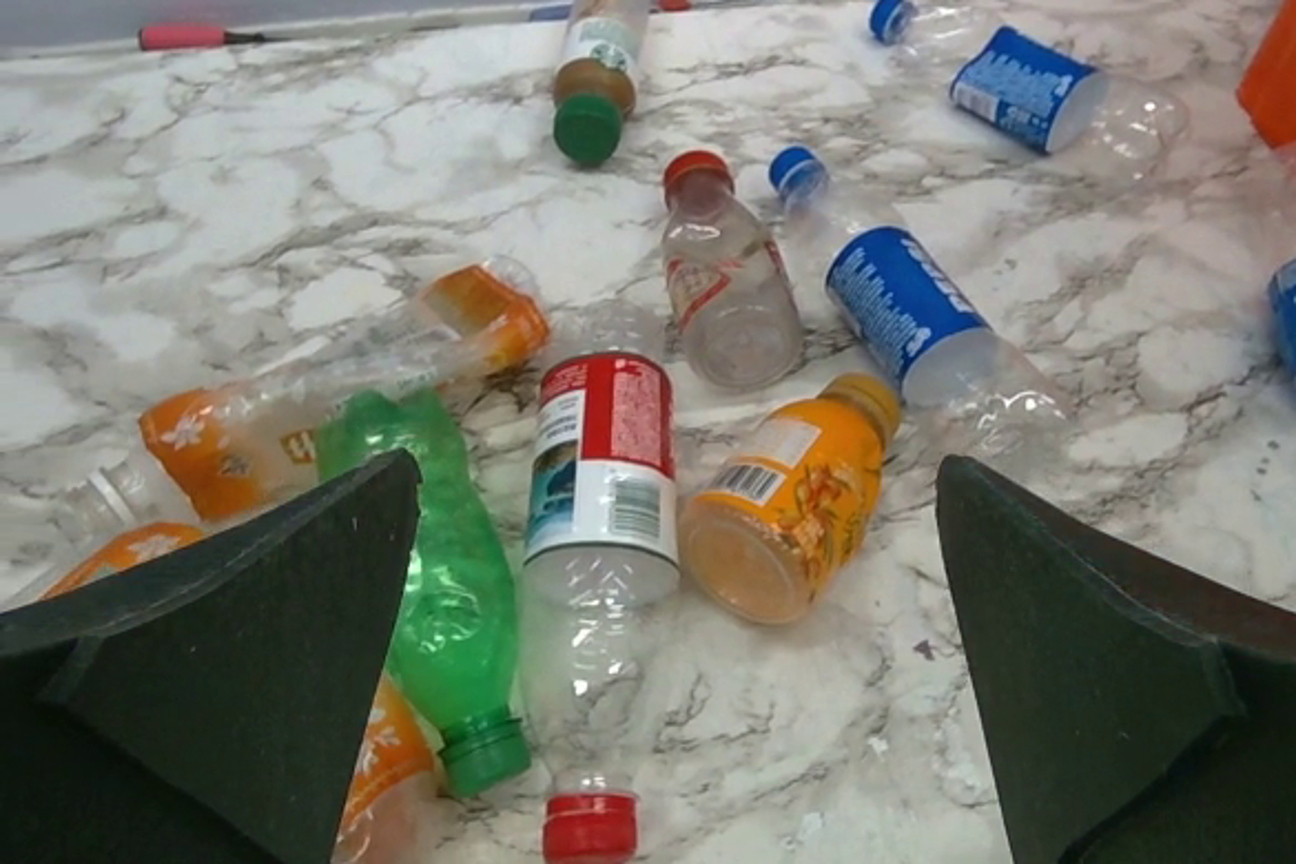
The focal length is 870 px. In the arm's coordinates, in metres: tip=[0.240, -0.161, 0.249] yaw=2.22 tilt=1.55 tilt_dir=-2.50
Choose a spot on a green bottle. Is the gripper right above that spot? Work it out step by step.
Green bottle: at (455, 630)
Where the gripper would land: (656, 795)
Error right in the image ≈ -0.076 m
Error up in the image ≈ 0.045 m
Image right, in the arm's axes = (cos(yaw), sin(yaw)) = (cos(2.22), sin(2.22)) = (-0.605, 0.797)
Image up, in the arm's axes = (-sin(yaw), cos(yaw)) = (-0.797, -0.605)
Move = error right · image right + error up · image up = -0.076 · (-0.605, 0.797) + 0.045 · (-0.797, -0.605) = (0.010, -0.088) m
New position = tip + move = (0.240, -0.161) + (0.010, -0.088) = (0.250, -0.249) m
Distance to move = √(0.010² + (-0.088)²) = 0.089 m
Lined up (within 0.02 m)? 0.089 ≥ 0.02, so no
